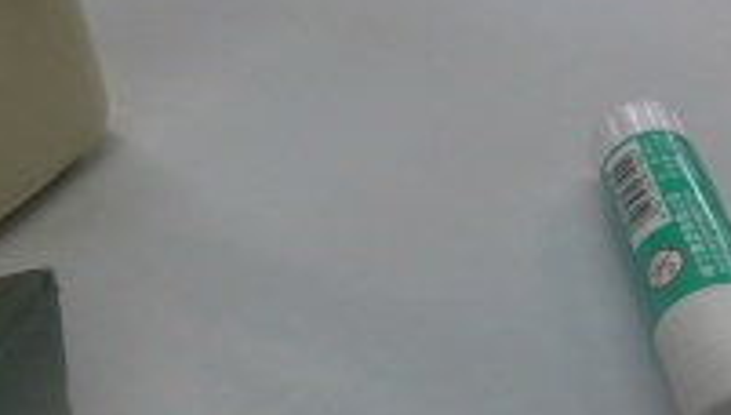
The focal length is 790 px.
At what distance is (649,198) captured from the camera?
18.5 cm

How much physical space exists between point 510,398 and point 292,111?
131mm

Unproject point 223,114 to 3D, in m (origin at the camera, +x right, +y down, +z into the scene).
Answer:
(-0.047, -0.031, 0.265)

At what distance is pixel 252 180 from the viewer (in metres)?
0.235

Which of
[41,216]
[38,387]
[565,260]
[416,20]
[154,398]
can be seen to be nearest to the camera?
[38,387]

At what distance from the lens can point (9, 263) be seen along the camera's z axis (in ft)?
0.699

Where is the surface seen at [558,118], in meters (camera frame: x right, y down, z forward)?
(0.061, -0.028, 0.252)

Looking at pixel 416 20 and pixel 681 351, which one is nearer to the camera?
pixel 681 351

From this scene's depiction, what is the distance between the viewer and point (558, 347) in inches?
7.10

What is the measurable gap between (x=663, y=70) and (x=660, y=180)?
0.098 meters

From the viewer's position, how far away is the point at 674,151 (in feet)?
0.636

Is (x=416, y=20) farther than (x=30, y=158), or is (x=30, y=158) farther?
(x=416, y=20)

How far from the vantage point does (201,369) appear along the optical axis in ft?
0.594

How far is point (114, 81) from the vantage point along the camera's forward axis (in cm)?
28.6

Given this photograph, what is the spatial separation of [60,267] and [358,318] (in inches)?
3.29

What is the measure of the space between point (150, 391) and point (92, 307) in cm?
3.4

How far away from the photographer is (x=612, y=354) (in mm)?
178

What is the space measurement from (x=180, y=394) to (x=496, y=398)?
0.070 metres

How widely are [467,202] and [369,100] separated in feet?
0.202

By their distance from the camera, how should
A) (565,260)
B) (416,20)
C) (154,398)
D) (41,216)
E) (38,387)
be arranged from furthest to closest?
(416,20), (41,216), (565,260), (154,398), (38,387)

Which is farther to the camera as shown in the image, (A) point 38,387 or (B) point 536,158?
(B) point 536,158

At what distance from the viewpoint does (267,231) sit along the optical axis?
0.217m

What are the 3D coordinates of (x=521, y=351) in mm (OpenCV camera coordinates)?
(36, 33, 180)
